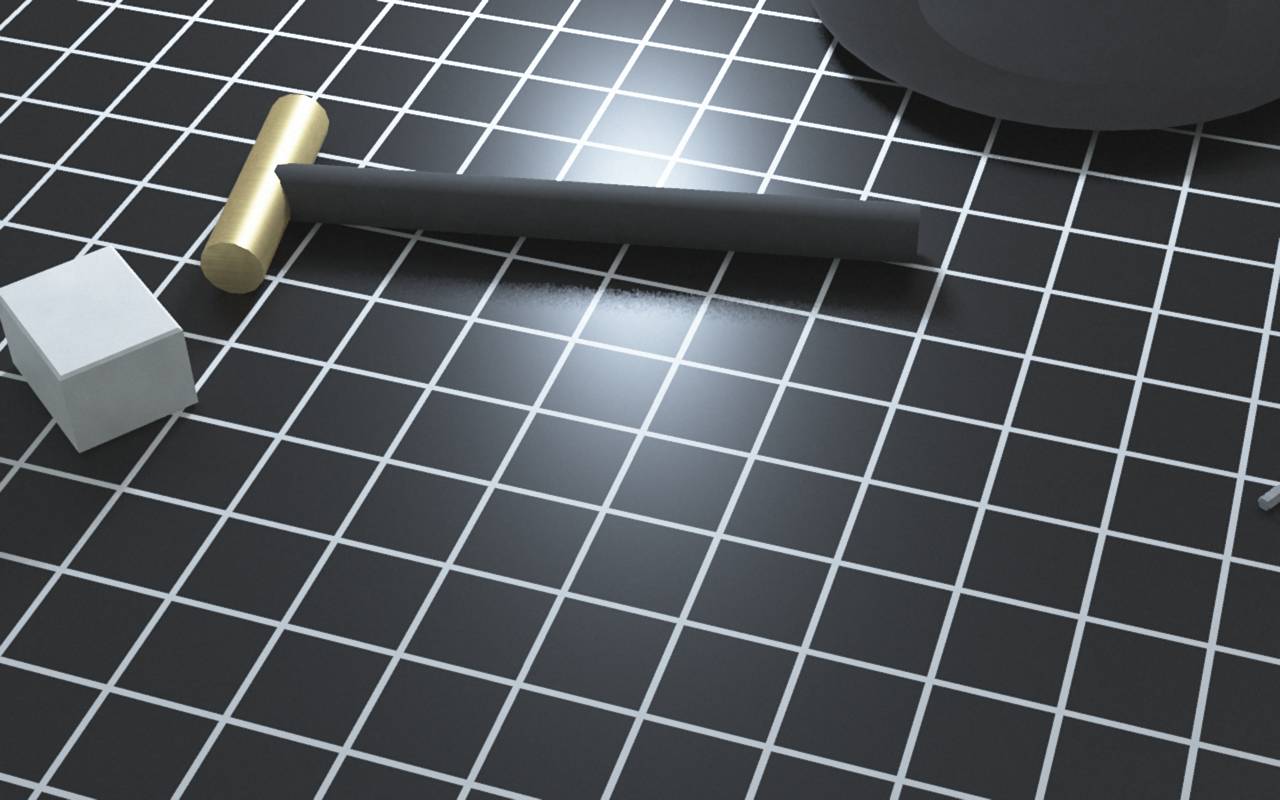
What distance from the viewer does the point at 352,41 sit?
1.01 meters

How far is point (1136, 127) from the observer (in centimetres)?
91.9

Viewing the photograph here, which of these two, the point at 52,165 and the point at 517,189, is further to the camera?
the point at 52,165

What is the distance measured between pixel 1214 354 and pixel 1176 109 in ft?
0.51

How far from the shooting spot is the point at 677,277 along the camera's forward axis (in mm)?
870

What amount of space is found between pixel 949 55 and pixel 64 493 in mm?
459

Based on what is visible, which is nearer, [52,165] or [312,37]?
[52,165]

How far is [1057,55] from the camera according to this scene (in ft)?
3.23

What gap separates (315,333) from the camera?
0.85 metres

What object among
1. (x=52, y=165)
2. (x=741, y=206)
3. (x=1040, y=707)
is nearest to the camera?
(x=1040, y=707)

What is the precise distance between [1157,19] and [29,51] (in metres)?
0.55

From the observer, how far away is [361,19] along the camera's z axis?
1.03 m

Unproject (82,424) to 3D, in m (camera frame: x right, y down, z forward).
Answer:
(-0.211, 0.009, 0.787)

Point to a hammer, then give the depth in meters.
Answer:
[521,208], 0.874 meters

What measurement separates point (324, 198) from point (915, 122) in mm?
273

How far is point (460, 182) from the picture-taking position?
0.88 meters

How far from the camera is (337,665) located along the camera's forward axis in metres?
0.71

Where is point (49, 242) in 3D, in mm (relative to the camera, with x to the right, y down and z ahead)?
(-255, -68, 896)
